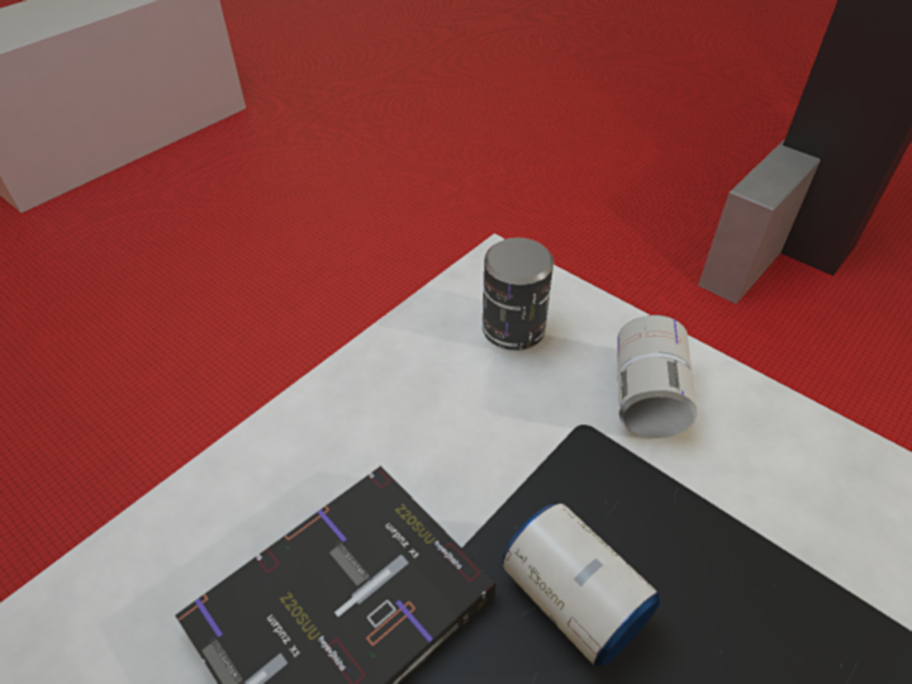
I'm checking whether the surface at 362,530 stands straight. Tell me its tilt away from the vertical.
around 90 deg
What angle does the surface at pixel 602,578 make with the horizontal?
around 0 deg
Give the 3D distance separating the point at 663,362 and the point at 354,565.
around 346 mm
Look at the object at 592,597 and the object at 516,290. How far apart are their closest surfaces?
around 222 mm
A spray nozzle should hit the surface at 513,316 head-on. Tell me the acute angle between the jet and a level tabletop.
around 0 deg
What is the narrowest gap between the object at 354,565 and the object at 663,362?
around 208 mm
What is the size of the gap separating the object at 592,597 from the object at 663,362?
around 126 mm
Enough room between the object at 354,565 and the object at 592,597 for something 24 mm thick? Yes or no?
no
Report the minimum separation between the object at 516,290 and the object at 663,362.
around 80 mm
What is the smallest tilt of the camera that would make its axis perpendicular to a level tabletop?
around 43 deg
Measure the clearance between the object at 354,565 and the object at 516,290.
around 208 mm
